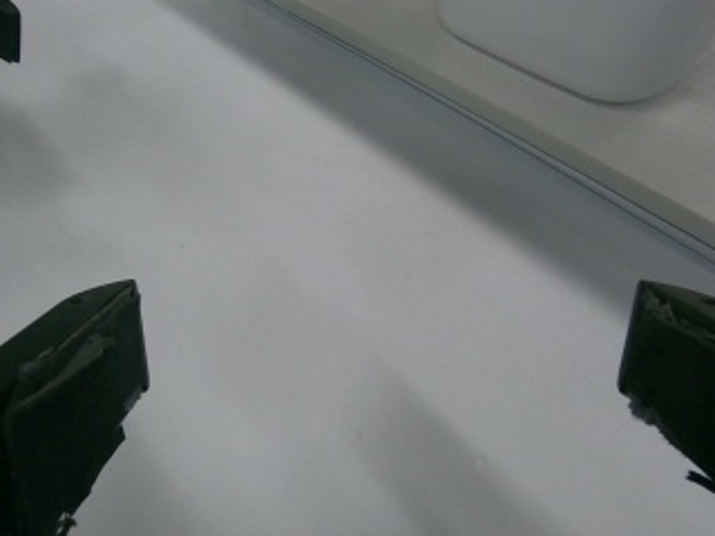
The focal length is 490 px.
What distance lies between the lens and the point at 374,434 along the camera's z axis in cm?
15.1

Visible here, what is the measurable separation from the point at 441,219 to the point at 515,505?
10.6 cm

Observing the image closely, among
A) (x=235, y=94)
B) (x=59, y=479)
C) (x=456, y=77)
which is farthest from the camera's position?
(x=235, y=94)

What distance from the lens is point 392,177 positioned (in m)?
0.21

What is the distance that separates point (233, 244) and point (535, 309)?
11.8cm

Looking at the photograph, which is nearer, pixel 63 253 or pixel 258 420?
pixel 258 420

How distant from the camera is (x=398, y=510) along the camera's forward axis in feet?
0.45

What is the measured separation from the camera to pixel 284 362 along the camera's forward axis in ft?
0.54

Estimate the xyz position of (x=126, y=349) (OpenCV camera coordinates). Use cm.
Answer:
(-3.9, 1.4, 7.9)

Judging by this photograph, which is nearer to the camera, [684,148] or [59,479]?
[59,479]

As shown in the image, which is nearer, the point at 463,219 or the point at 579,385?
the point at 579,385

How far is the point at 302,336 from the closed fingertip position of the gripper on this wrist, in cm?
6.5

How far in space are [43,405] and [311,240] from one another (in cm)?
14.1

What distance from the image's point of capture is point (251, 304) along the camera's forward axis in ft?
0.59

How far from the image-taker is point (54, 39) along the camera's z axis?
11.35 inches

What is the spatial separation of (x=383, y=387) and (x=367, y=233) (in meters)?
0.07

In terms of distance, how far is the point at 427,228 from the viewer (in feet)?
0.64

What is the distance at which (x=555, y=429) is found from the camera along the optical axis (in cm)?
15.0

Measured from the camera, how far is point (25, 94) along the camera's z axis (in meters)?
0.26

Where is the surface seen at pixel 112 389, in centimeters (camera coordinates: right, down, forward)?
(-3.9, 1.9, 7.5)

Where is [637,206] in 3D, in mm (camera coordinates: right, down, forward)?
(109, -24, 193)

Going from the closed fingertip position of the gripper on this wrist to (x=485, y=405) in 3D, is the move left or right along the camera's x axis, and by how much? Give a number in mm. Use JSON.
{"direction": "right", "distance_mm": 36}

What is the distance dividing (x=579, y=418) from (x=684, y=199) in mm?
93

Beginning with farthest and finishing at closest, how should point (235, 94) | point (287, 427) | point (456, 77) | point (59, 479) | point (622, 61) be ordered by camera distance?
point (235, 94) > point (456, 77) > point (622, 61) > point (287, 427) > point (59, 479)

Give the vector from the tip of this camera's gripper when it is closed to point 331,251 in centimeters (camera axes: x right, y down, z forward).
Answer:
(-1.5, -1.5, 7.9)

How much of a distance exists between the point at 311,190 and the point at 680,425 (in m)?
0.16

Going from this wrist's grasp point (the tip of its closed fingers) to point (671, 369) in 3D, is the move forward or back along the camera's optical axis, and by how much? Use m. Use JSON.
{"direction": "back", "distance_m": 0.034}
